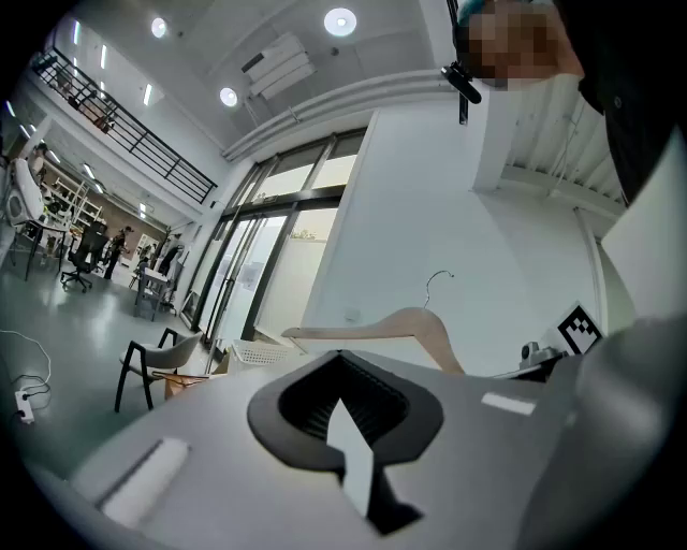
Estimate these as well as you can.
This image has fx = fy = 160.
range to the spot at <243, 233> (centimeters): 273
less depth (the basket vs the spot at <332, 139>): basket
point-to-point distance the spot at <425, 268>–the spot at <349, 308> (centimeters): 59
